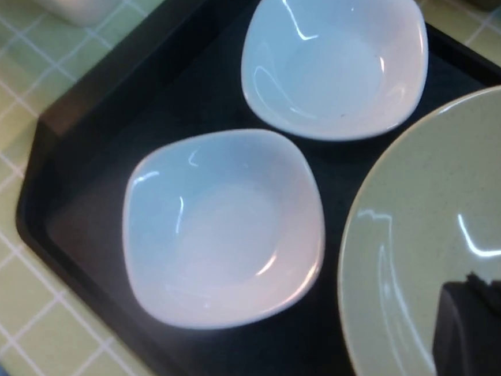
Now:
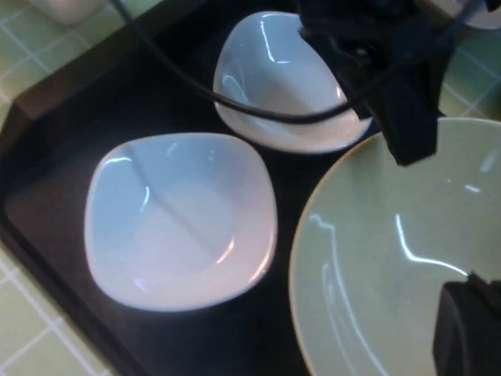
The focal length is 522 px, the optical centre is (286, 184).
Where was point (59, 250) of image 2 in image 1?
[102, 268]
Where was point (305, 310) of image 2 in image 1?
[358, 325]
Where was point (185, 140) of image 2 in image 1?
[216, 141]
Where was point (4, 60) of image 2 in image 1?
[29, 73]
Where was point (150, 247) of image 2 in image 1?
[193, 258]
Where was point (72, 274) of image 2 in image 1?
[118, 292]
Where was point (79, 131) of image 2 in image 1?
[110, 140]
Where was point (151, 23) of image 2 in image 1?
[169, 14]
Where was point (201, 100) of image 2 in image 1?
[229, 93]
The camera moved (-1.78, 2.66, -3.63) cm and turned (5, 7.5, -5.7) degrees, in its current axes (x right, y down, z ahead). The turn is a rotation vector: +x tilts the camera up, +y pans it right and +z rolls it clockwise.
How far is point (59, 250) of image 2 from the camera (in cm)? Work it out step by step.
In image 1: (102, 268)
Lens distortion: small
Corrected for the turn = (102, 268) rotated by (-5, -7.5, 5.7) degrees = (6, 298)
Disparity in x = 6 - 59 = -53 px
Pixels from centre = 6 - 286 = -280 px
Depth = (focal length * move right - pixels from centre * move ahead) / disparity = (522 * (-1.78) - (-280) * (-3.63)) / (-53) = (-929.16 - 1016.4) / (-53) = -1945.56 / (-53) = 36.7 cm
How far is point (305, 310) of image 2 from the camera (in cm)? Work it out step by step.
In image 1: (358, 325)
Lens distortion: small
Corrected for the turn = (358, 325) rotated by (-5, -7.5, 5.7) degrees = (273, 377)
Disparity in y = 377 - 310 = 67 px
Pixels from centre = 377 - 184 = 193 px
Depth = (focal length * move down - pixels from centre * move ahead) / disparity = (522 * 2.66 - 193 * (-3.63)) / 67 = (1388.52 - (-700.59)) / 67 = 2089.11 / 67 = 31.2 cm
